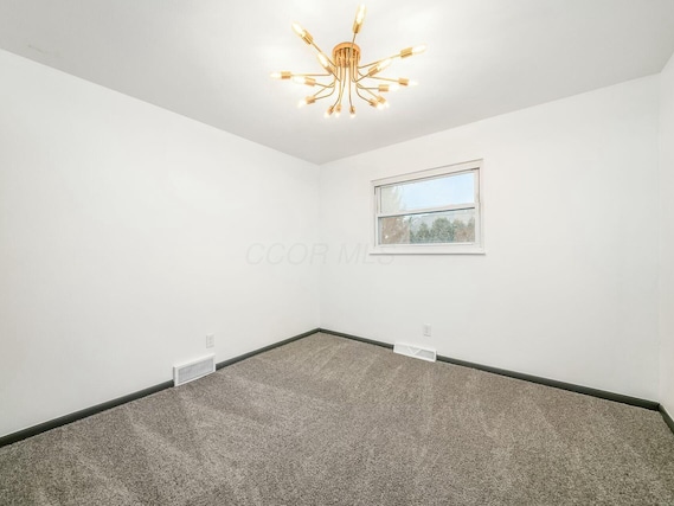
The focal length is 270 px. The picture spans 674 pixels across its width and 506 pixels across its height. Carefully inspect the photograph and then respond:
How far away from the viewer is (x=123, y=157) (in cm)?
197

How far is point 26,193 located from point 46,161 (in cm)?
24

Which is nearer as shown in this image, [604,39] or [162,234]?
[604,39]

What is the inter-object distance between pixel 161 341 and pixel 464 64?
3.14 meters

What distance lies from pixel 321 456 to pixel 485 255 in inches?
87.8

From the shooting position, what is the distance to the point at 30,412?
155 centimetres

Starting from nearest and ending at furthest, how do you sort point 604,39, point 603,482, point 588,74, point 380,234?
point 603,482 < point 604,39 < point 588,74 < point 380,234

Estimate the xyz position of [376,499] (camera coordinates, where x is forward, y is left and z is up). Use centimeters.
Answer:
(126, -18, -116)

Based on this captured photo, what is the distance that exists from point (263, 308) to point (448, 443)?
2171 mm

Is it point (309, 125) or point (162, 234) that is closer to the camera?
point (162, 234)

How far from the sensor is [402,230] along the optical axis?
3.28 metres

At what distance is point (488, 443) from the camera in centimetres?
166

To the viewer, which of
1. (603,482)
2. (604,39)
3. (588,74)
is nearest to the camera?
(603,482)

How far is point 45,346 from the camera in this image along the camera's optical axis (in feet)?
5.29

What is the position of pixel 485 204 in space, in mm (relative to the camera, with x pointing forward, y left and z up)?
(2679, -1418, 472)

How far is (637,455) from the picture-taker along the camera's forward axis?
5.26ft

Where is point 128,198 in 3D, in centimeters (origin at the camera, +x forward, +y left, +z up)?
(200, 167, 43)

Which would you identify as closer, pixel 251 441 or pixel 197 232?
pixel 251 441

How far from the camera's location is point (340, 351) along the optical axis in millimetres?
3123

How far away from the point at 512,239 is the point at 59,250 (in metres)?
3.59

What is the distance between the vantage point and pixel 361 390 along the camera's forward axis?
2.27m

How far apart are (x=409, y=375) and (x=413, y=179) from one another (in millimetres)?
2097

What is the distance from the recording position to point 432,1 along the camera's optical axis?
1.34 metres
